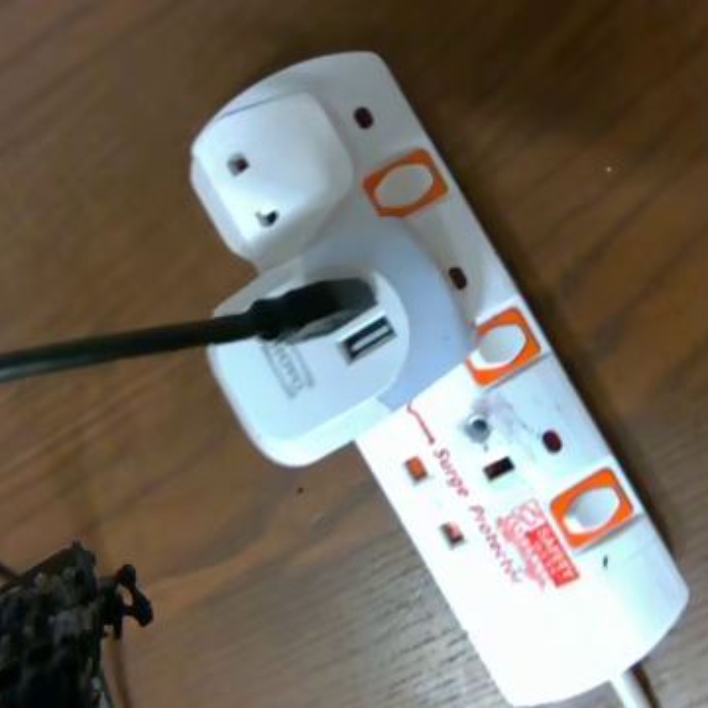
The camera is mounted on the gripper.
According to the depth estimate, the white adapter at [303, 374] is 16.5cm from the camera.
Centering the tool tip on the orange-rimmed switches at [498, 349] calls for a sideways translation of 3.0cm to the right.
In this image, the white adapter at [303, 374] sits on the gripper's left.
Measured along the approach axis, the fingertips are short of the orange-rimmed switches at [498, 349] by 10.2cm.
